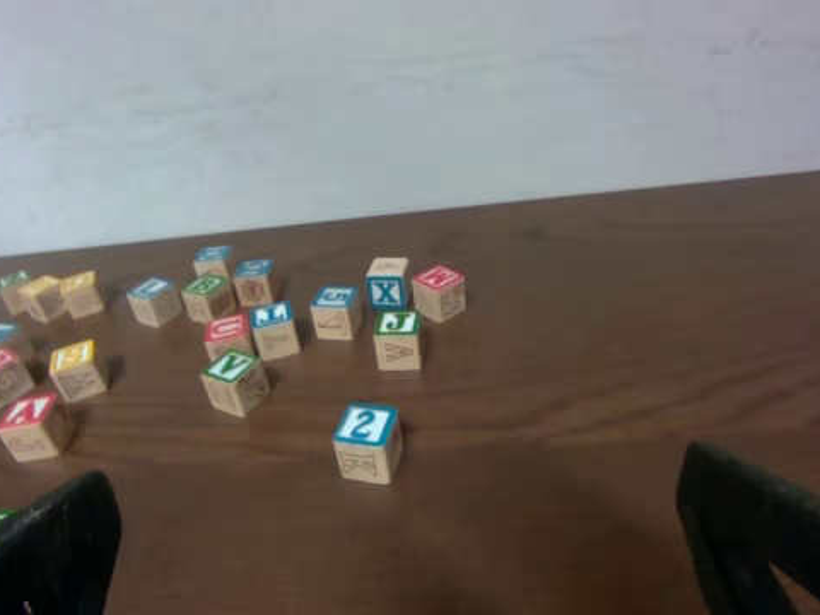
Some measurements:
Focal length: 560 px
Is the yellow-faced cube located at x=76, y=368 to your left, gripper-wise? Yes or no? Yes
What's the forward offset of the yellow-faced cube located at x=76, y=368 from the fingertips along the tool axis? Approximately 26.6 centimetres
The block located at x=369, y=445: nearer than 40 centimetres to the end effector's fingertips? Yes or no? Yes
